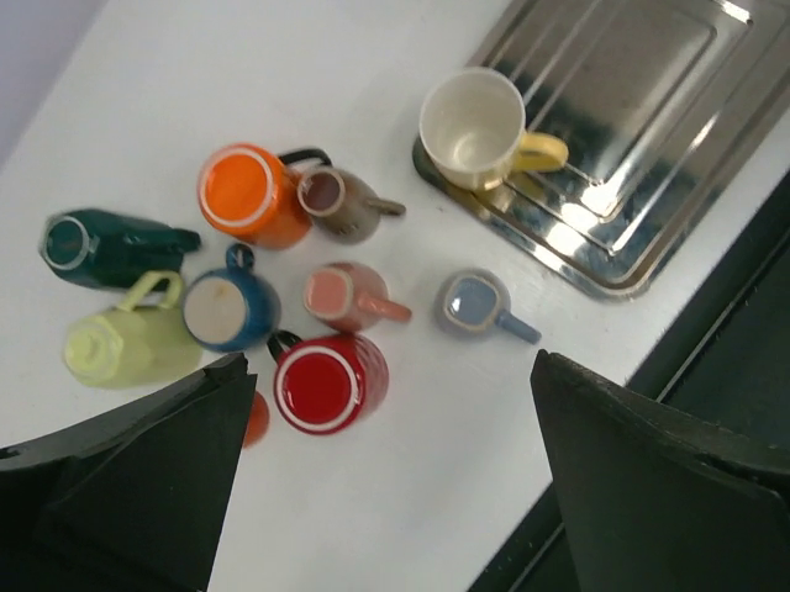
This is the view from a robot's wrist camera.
Name the object, the dark teal mug @ (91,247) or the blue mug @ (231,307), that is farther from the gripper's fingertips. Format: JSON
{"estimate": "dark teal mug"}

Is the yellow-green mug @ (127,345) to the right of the robot's fingers? Format: JSON
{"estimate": false}

To be placed on the yellow-green mug @ (127,345), does the dark teal mug @ (91,247) have to go down or up in the frame? Format: JSON
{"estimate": "down"}

